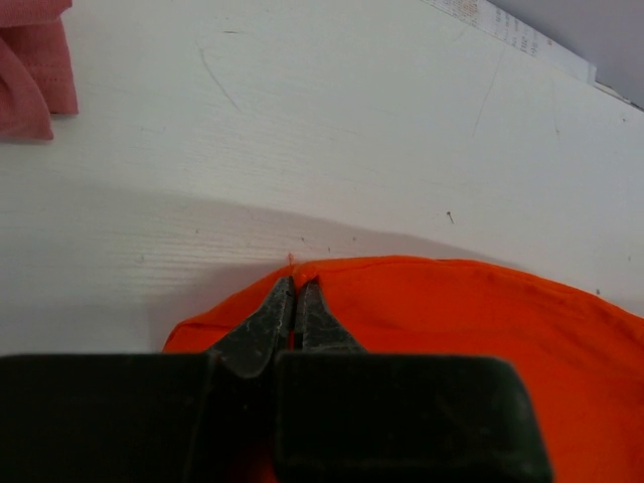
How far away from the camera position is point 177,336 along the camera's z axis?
8.03 inches

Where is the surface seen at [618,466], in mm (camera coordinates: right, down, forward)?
(278, 202, 358)

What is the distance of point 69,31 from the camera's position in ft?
0.64

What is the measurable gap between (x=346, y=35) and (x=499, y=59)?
162 mm

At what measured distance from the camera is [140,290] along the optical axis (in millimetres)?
199

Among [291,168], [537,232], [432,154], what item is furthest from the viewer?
[537,232]

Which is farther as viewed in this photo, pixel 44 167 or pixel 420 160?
pixel 420 160

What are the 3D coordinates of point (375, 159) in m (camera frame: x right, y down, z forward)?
(0.043, -0.060, 0.274)

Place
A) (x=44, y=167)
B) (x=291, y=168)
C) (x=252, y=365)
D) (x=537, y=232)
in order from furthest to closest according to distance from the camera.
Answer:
(x=537, y=232), (x=291, y=168), (x=44, y=167), (x=252, y=365)

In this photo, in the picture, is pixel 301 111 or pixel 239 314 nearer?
pixel 239 314

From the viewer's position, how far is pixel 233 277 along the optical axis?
0.22 metres

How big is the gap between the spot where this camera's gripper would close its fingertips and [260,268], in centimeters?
8.4

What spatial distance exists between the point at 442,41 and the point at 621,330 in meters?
0.30

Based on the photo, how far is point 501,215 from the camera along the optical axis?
33.0 centimetres

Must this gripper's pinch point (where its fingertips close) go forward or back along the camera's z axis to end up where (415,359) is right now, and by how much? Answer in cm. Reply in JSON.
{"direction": "back", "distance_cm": 11.5}

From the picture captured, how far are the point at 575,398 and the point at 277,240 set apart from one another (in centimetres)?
30.1

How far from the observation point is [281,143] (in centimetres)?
24.3

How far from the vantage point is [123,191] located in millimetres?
199

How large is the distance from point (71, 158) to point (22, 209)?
0.03m

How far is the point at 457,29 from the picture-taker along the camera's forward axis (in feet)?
1.07

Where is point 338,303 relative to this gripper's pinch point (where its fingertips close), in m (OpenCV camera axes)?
(0.019, 0.017, 0.081)

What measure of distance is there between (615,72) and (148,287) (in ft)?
1.80

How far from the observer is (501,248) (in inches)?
12.84

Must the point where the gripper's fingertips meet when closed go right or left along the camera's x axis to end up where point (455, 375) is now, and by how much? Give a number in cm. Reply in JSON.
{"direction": "right", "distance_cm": 1.7}

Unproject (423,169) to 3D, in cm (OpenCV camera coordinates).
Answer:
(8.1, -5.6, 29.4)

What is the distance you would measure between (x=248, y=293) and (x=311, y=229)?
0.06m
